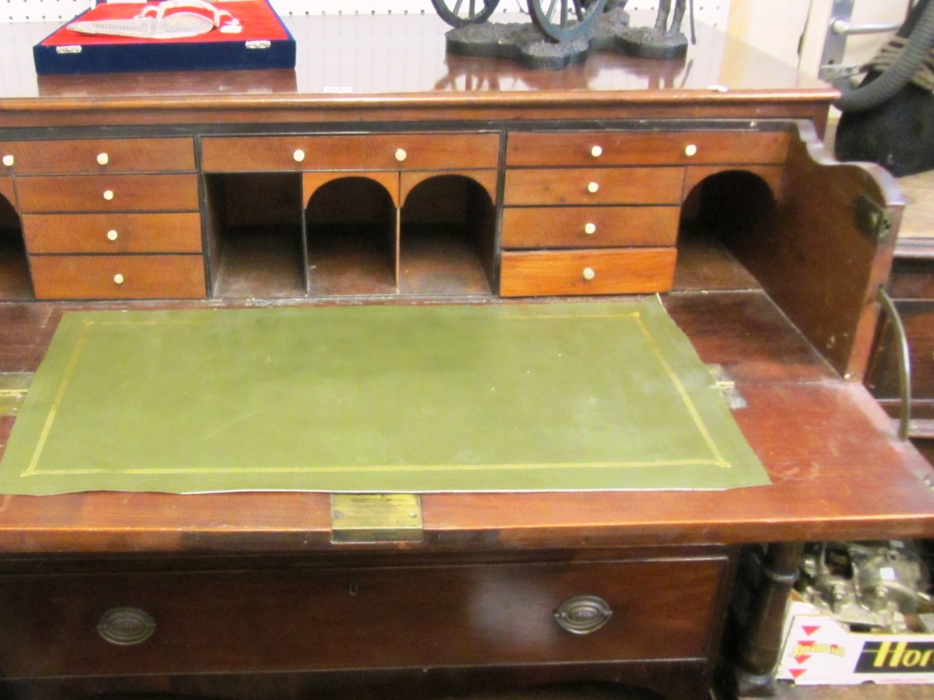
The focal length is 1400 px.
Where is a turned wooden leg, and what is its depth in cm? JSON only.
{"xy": [766, 621], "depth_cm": 174.7}
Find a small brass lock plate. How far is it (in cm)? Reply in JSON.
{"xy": [376, 518], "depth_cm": 137.4}
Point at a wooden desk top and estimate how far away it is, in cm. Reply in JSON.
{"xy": [348, 86], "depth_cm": 166.4}
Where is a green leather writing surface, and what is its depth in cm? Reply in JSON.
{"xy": [375, 402], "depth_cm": 153.7}
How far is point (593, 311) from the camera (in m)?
1.716
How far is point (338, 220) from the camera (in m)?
1.973
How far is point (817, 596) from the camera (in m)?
1.832
